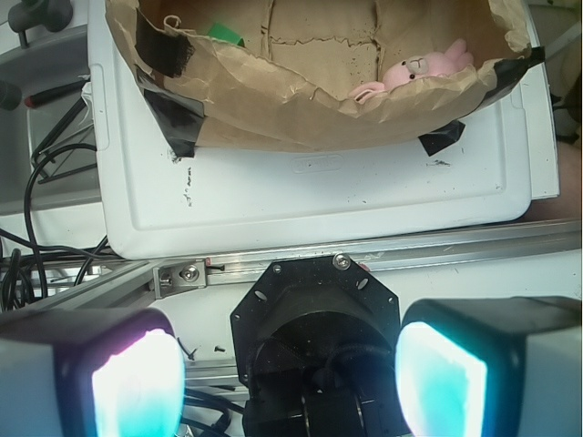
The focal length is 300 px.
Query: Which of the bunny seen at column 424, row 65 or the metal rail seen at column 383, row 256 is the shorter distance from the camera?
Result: Should be the bunny.
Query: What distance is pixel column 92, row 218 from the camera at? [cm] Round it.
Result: Approximately 28 centimeters.
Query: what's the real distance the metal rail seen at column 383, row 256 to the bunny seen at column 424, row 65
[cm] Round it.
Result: Straight line: 15 centimeters.
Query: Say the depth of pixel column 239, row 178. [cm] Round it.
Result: Roughly 26 centimeters from the viewpoint.
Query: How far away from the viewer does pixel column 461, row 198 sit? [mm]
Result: 247 millimeters.
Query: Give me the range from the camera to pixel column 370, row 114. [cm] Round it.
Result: Close to 14 centimeters.
